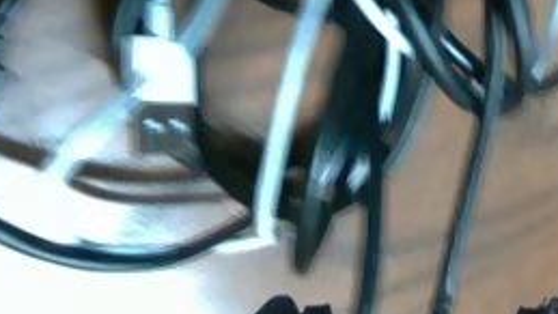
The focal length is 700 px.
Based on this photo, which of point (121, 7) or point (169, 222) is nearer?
point (121, 7)

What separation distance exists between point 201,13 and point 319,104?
5.0 centimetres

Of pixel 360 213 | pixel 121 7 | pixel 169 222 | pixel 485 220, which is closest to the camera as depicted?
pixel 121 7

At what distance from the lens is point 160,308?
8.21 inches

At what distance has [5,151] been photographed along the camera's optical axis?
17.6 cm

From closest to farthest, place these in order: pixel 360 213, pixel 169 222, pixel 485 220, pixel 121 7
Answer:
1. pixel 121 7
2. pixel 169 222
3. pixel 360 213
4. pixel 485 220

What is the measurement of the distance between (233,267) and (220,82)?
2.22 inches

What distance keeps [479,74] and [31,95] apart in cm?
10.3

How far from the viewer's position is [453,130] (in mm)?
238

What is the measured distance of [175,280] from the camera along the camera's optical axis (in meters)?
0.208

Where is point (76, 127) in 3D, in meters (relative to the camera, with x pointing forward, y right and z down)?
(0.181, -0.047, -0.008)

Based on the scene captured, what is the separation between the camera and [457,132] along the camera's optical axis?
0.239 m

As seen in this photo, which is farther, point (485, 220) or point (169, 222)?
point (485, 220)

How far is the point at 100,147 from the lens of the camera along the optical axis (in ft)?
0.609

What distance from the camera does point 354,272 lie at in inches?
9.35

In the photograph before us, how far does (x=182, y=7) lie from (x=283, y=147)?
0.153 ft

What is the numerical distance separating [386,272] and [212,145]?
8.4cm

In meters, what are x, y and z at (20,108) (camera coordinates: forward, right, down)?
(0.175, -0.058, -0.012)

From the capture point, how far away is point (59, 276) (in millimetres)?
192

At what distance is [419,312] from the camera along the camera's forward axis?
258mm

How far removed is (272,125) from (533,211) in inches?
5.17

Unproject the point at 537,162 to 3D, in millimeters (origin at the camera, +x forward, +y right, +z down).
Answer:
(263, 101, 3)
